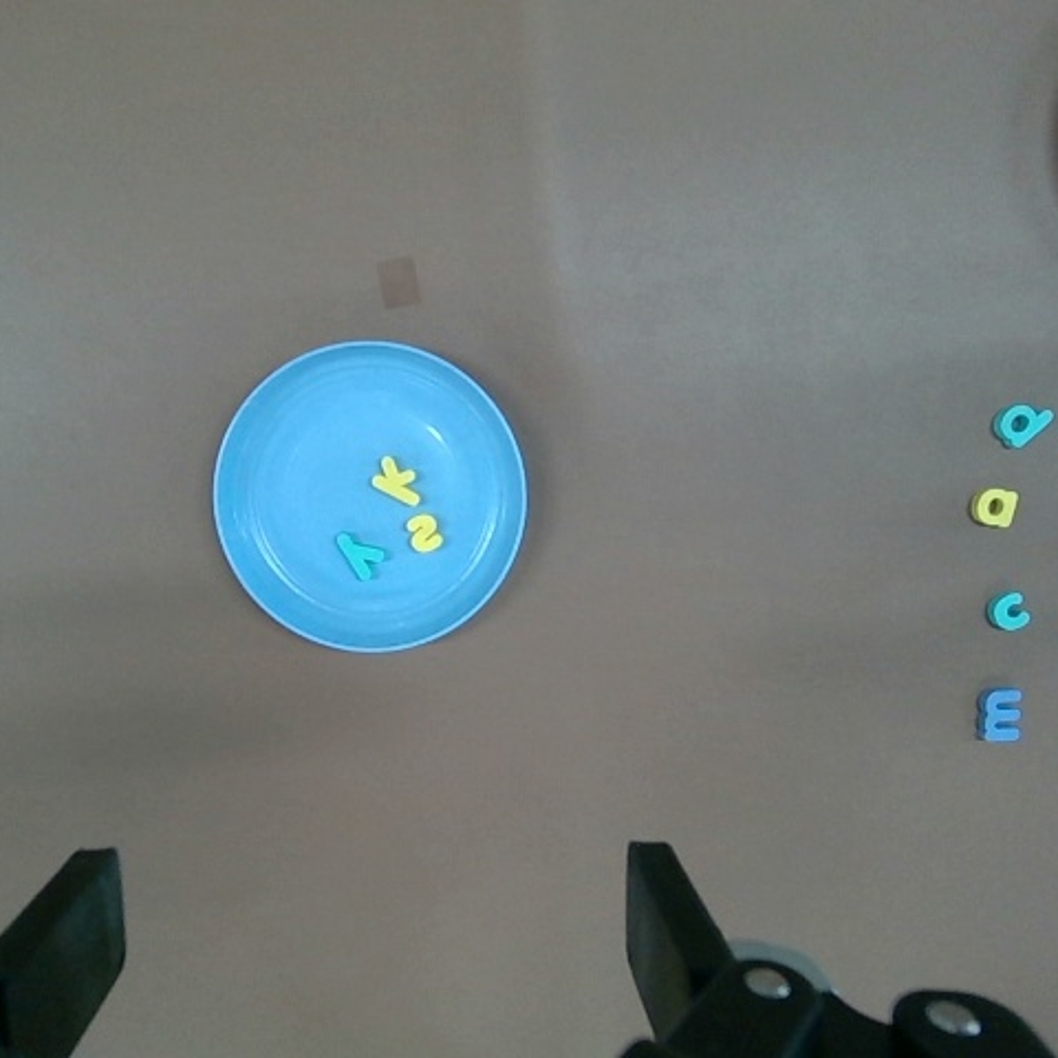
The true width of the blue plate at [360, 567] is 20 cm.
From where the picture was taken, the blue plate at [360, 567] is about 56 cm away.
